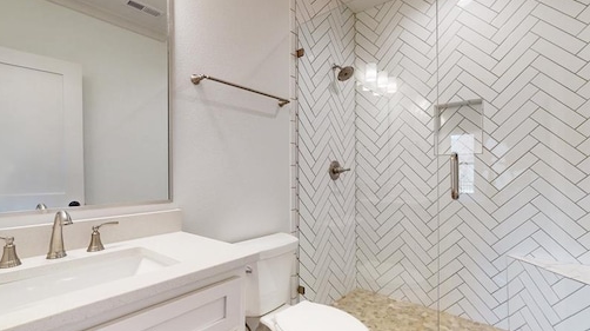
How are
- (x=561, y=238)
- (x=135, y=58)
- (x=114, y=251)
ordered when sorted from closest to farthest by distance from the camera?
(x=114, y=251), (x=135, y=58), (x=561, y=238)

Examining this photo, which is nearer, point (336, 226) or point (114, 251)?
point (114, 251)

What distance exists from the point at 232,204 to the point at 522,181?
1.90 m

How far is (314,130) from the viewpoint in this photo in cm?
212

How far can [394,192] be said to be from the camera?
7.61ft

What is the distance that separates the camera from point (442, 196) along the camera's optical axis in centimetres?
216

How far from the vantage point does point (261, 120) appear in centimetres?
175

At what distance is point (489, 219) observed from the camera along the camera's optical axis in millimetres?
1986

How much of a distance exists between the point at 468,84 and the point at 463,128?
1.07 ft

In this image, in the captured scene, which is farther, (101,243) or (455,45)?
(455,45)

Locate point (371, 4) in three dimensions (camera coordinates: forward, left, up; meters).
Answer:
(2.42, -0.65, 1.34)

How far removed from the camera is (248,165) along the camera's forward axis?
166 centimetres

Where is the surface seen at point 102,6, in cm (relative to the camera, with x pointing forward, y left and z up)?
(118, 74, 61)

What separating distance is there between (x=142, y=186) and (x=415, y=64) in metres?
2.06

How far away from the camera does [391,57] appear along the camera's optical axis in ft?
7.57

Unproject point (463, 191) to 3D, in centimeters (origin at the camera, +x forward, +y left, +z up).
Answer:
(210, -126, -19)

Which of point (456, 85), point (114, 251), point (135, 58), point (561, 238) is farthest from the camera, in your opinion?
point (456, 85)

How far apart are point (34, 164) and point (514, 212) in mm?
2543

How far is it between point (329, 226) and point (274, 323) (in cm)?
102

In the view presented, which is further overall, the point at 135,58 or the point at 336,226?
the point at 336,226

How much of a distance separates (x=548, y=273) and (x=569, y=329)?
295mm

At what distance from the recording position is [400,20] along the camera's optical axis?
2.35 m

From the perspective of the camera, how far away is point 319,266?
2.10 m
